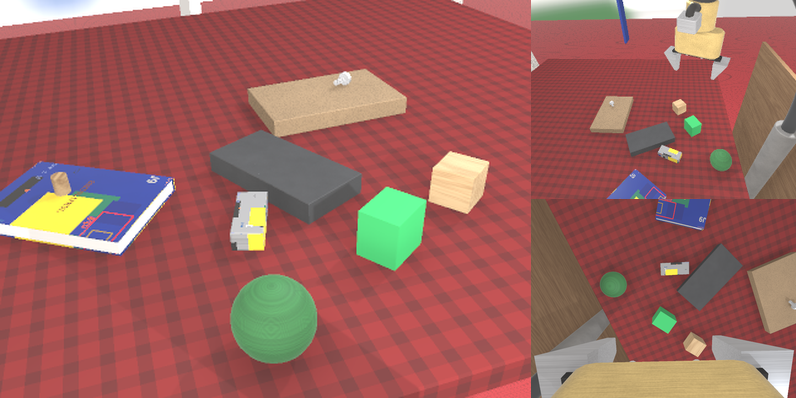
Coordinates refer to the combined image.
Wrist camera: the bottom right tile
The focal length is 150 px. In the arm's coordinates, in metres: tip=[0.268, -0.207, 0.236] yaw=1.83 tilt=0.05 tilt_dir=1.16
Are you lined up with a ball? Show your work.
Ball: at (613, 284)
Spot straight below the gripper: (658, 290)
Error right in the picture ≈ -0.109 m
Error up in the picture ≈ 0.028 m
Picture right, in the arm's axes = (cos(yaw), sin(yaw)) = (cos(1.83), sin(1.83)) = (-0.256, 0.967)
Picture up, in the arm's axes = (-sin(yaw), cos(yaw)) = (-0.967, -0.256)
Move = error right * picture right + error up * picture up = -0.109 * (-0.256, 0.967) + 0.028 * (-0.967, -0.256) = (0.001, -0.113) m
New position = tip + move = (0.268, -0.207) + (0.001, -0.113) = (0.269, -0.320) m
Distance to move = sqrt(0.001^2 + (-0.113)^2) = 0.113 m
Lined up (within 0.02 m)? 0.113 >= 0.02, so no
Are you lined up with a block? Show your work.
Block: at (664, 320)
Spot straight below the gripper: (658, 290)
Error right in the picture ≈ 0.011 m
Error up in the picture ≈ -0.072 m
Picture right, in the arm's axes = (cos(yaw), sin(yaw)) = (cos(1.83), sin(1.83)) = (-0.256, 0.967)
Picture up, in the arm's axes = (-sin(yaw), cos(yaw)) = (-0.967, -0.256)
Move = error right * picture right + error up * picture up = 0.011 * (-0.256, 0.967) + (-0.072) * (-0.967, -0.256) = (0.067, 0.029) m
New position = tip + move = (0.268, -0.207) + (0.067, 0.029) = (0.335, -0.178) m
Distance to move = sqrt(0.067^2 + 0.029^2) = 0.073 m
Lined up (within 0.02 m)? 0.073 >= 0.02, so no
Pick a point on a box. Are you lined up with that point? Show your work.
Box: at (674, 268)
Spot straight below the gripper: (658, 290)
Error right in the picture ≈ 0.043 m
Error up in the picture ≈ 0.061 m
Picture right, in the arm's axes = (cos(yaw), sin(yaw)) = (cos(1.83), sin(1.83)) = (-0.256, 0.967)
Picture up, in the arm's axes = (-sin(yaw), cos(yaw)) = (-0.967, -0.256)
Move = error right * picture right + error up * picture up = 0.043 * (-0.256, 0.967) + 0.061 * (-0.967, -0.256) = (-0.070, 0.026) m
New position = tip + move = (0.268, -0.207) + (-0.070, 0.026) = (0.198, -0.181) m
Distance to move = sqrt((-0.070)^2 + 0.026^2) = 0.075 m
Lined up (within 0.02 m)? 0.075 >= 0.02, so no
